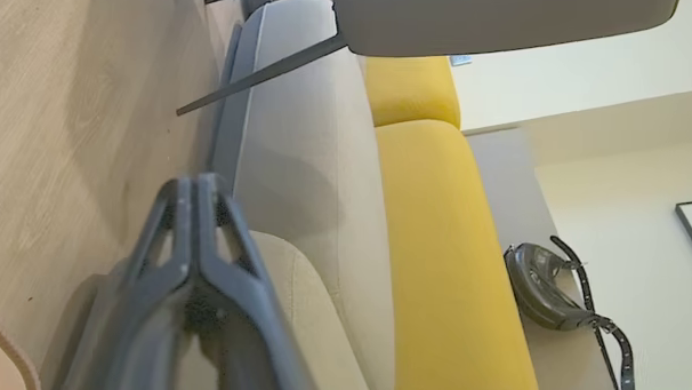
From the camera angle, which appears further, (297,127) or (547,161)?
(547,161)

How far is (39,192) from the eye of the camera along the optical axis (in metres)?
0.707

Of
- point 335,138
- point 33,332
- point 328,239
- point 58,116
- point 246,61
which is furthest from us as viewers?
point 246,61

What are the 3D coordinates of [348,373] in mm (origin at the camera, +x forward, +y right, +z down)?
(783, -1, 229)

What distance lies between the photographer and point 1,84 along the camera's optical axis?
65.1cm

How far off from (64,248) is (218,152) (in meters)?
0.583

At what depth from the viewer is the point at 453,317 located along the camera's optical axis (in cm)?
163.9

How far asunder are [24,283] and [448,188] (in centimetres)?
149.6

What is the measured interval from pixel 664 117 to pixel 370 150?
5.302 ft

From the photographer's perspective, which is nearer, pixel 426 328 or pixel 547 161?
pixel 426 328

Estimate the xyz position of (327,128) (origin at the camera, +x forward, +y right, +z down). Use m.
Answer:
(1.293, -0.043, -0.152)

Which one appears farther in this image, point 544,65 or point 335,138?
point 544,65

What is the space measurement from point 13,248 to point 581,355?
5.732ft

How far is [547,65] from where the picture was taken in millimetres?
2831

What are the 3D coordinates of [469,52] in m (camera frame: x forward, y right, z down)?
(1.119, 0.230, -0.274)

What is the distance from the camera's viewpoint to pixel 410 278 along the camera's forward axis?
173.5 cm

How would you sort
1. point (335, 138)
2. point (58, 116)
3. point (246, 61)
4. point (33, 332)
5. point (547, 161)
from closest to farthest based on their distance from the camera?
1. point (33, 332)
2. point (58, 116)
3. point (335, 138)
4. point (246, 61)
5. point (547, 161)

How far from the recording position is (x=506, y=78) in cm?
283.7

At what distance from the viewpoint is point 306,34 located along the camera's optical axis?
1588 mm

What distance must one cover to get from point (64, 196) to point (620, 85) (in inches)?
98.92

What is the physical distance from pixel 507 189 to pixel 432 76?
52.3cm

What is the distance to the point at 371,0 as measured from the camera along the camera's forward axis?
3.348 feet

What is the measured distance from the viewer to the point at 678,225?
254.0cm
